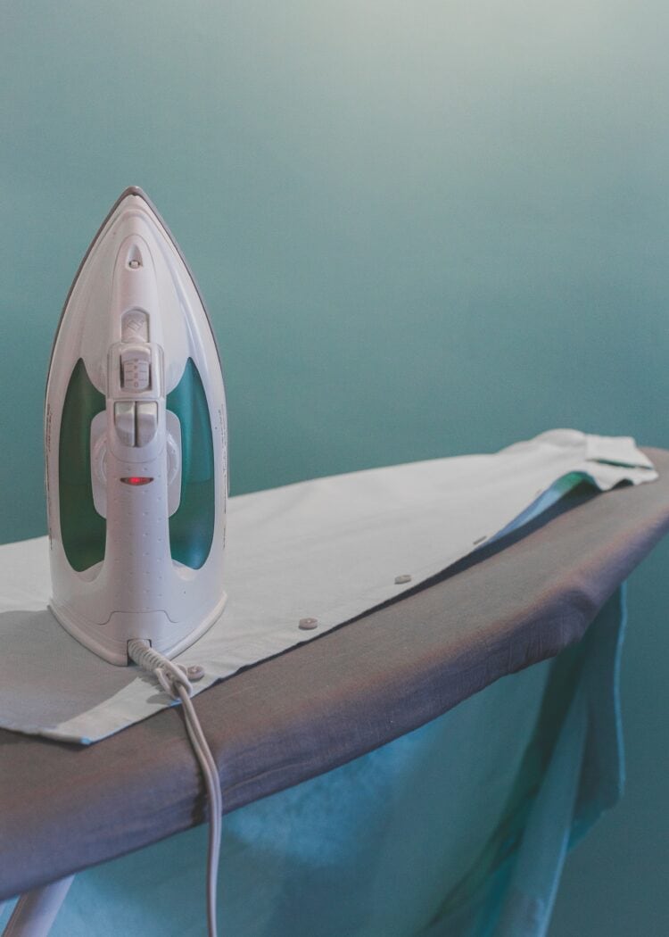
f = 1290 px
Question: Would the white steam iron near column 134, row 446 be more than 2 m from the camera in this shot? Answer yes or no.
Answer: no

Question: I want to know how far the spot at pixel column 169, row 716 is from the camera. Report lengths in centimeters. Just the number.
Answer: 70.0

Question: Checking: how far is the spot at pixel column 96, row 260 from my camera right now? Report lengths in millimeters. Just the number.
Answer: 802

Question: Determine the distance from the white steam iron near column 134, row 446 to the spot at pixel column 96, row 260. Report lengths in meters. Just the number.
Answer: 0.130

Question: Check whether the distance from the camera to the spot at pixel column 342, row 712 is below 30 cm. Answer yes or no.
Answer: no

